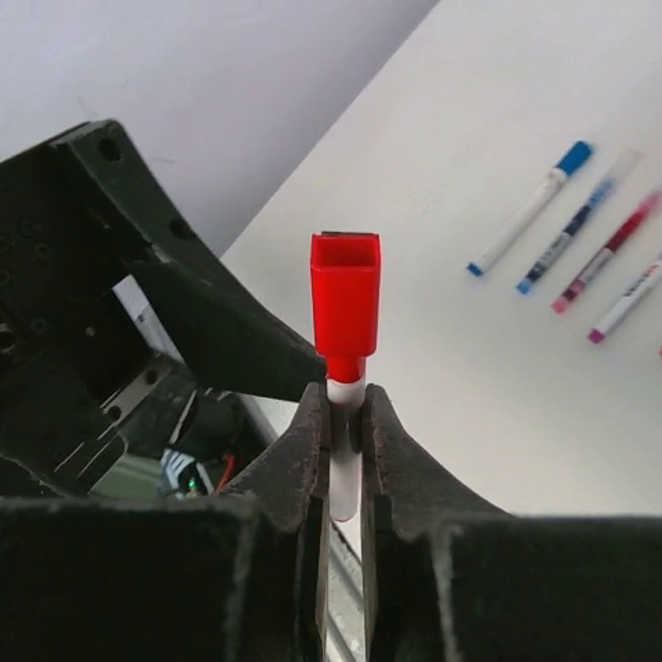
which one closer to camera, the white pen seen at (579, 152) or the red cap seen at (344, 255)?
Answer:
the red cap
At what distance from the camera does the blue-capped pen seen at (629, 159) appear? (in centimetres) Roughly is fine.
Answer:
Roughly 43 cm from the viewpoint.
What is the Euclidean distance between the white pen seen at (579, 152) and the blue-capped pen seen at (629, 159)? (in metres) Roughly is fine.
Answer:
Best guess: 0.04 m.
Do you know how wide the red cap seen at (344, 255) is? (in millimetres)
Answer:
The red cap seen at (344, 255): about 13 mm.
